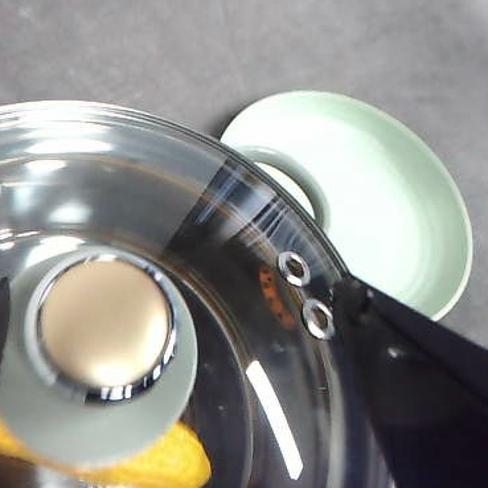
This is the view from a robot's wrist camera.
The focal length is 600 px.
What is the depth value of the lid at (154, 355)?
A. 44 millimetres
B. 180 millimetres
C. 89 millimetres
Answer:
B. 180 millimetres
What is the vertical displacement of the lid at (154, 355) from the gripper axis in the tool frame?
A. 42 millimetres up
B. 42 millimetres down
Answer:
B. 42 millimetres down
The lid at (154, 355) sideways from the fingers: how far?
Answer:
6 millimetres left
